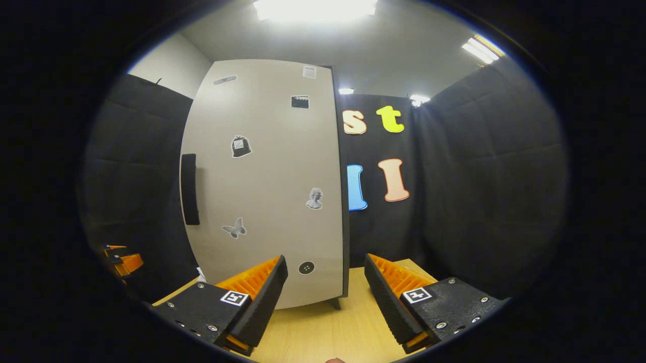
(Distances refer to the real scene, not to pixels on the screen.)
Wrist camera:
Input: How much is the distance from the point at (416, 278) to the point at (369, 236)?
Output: Roughly 0.860 meters in a straight line.
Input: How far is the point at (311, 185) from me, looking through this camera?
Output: I'd say 0.339 meters.
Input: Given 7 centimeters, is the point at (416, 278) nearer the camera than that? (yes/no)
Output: no
